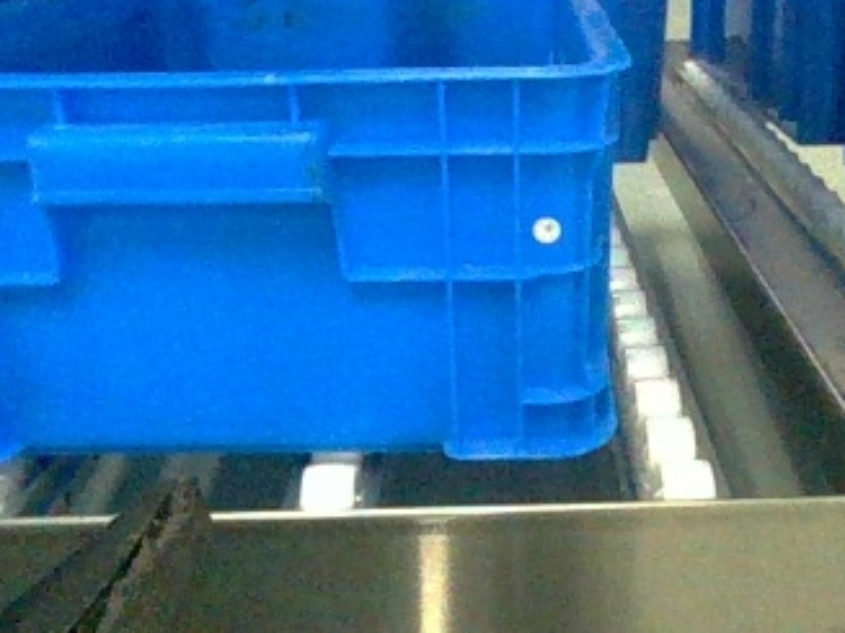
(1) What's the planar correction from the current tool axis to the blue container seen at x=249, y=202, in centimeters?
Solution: The gripper should go 11.1 centimeters to the left and 8.7 centimeters down.
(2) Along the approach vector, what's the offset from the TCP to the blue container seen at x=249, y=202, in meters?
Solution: About 0.252 meters, forward only.
